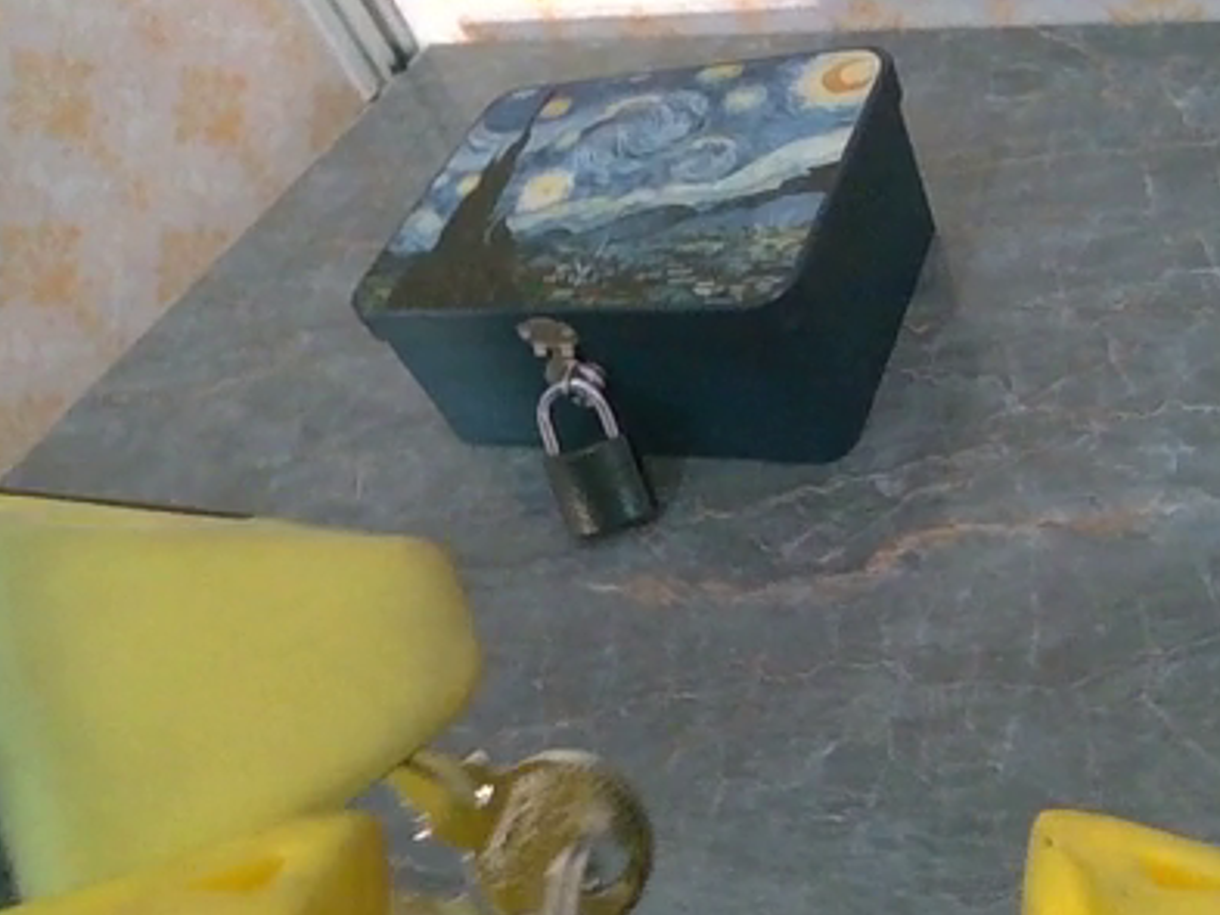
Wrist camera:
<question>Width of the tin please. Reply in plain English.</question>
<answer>The real-world width of the tin is close to 19.8 cm.</answer>
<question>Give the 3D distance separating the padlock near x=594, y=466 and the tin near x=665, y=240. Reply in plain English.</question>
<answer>Measured in 3D, the distance from the padlock to the tin is 7.7 cm.</answer>
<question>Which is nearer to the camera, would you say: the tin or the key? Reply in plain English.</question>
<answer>In this photo, of the tin and the key, the one closer to the camera is the key.</answer>
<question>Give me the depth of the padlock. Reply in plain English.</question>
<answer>The z-distance from the camera to the padlock is 39.7 cm.</answer>
